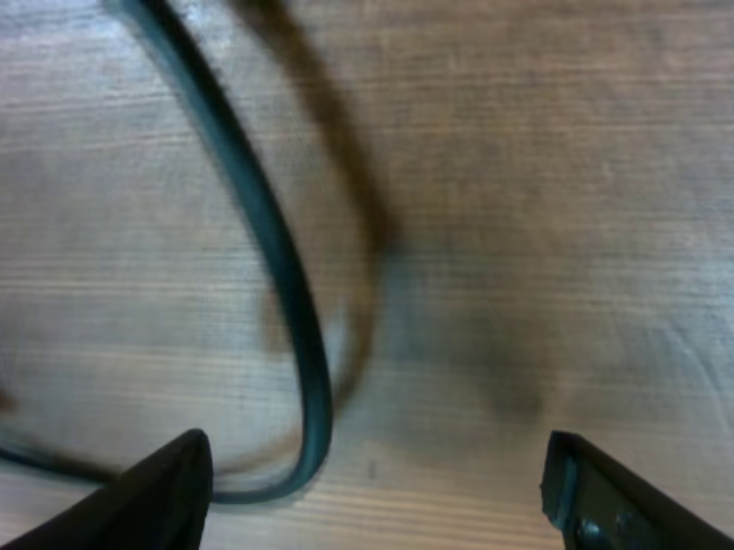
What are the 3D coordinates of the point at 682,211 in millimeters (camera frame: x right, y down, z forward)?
(47, -9, 71)

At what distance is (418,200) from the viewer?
79mm

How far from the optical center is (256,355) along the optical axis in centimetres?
10.8

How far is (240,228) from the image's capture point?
0.090 meters

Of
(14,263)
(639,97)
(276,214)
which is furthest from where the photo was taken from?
(14,263)

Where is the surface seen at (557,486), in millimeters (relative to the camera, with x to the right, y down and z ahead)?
(35, 39, 89)

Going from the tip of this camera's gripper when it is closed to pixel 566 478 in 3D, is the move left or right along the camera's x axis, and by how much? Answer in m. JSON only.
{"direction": "right", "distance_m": 0.031}

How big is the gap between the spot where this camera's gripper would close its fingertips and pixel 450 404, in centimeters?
1.9

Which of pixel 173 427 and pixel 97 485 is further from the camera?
pixel 97 485

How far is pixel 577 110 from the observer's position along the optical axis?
6.7 cm

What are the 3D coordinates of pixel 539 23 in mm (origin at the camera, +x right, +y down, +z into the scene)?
(22, -32, 62)

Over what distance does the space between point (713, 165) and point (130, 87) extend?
8.7cm

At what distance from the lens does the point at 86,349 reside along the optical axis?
0.119 metres

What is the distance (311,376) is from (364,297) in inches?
0.97

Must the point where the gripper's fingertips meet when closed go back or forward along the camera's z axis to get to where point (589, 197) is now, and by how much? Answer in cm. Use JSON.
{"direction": "back", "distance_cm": 2.2}

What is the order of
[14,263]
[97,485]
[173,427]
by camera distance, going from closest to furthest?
1. [14,263]
2. [173,427]
3. [97,485]

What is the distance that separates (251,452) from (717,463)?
107 mm

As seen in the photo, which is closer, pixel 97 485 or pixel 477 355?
pixel 477 355

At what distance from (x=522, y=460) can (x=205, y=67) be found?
0.100 meters

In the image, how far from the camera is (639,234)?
0.075 m

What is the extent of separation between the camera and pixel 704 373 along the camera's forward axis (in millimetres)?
87

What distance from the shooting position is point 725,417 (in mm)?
91

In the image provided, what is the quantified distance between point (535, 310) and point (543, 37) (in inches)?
1.76

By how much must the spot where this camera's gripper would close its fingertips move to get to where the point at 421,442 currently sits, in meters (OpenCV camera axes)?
(0.009, 0.004, 0.019)

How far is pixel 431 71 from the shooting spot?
0.222ft

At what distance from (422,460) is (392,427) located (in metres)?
0.013
